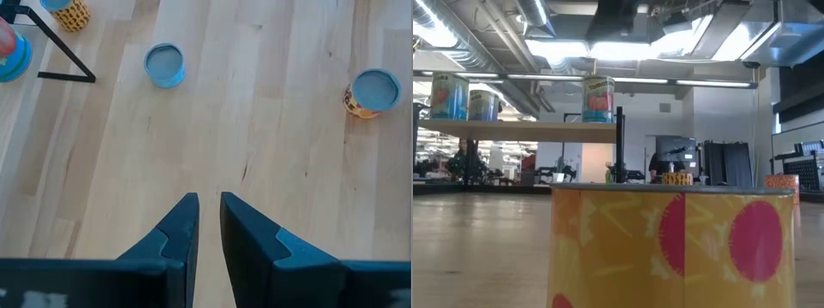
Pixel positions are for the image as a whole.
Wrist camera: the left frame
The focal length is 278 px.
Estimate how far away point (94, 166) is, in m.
0.461
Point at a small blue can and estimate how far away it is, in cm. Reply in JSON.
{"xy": [164, 66], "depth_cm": 45.0}
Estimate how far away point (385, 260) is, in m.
0.375
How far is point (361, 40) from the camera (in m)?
0.442
